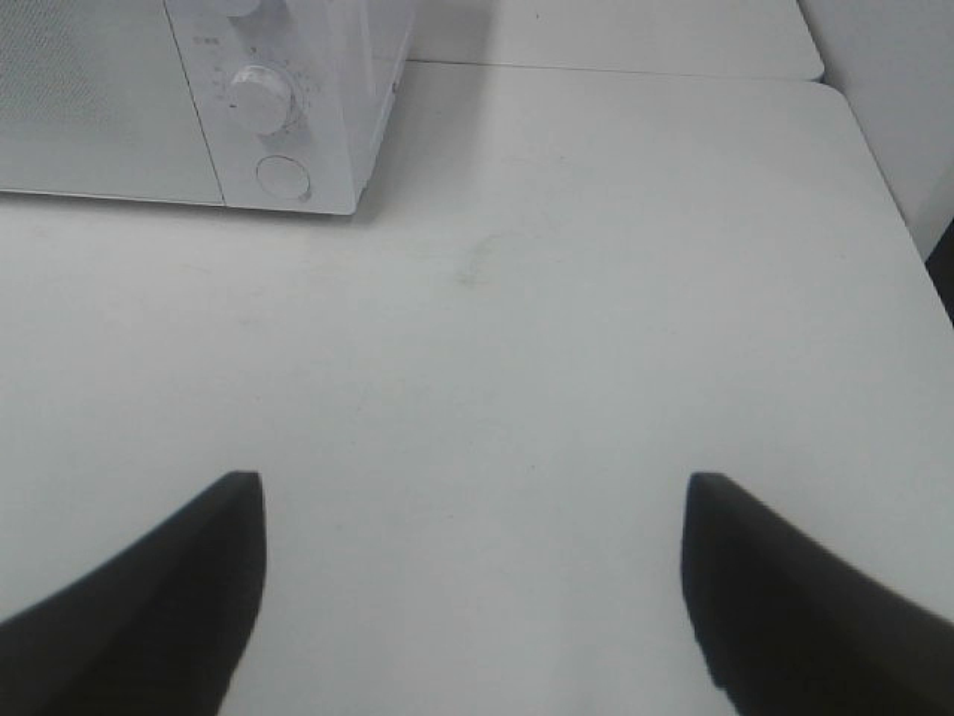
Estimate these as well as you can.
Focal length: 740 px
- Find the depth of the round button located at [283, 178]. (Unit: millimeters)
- It's about 504 mm away.
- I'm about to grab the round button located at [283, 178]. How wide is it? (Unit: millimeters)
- Just about 36 mm.
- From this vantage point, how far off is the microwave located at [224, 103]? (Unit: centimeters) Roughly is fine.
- It's about 47 cm away.
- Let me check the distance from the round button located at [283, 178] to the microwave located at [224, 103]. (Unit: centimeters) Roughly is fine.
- Roughly 6 cm.
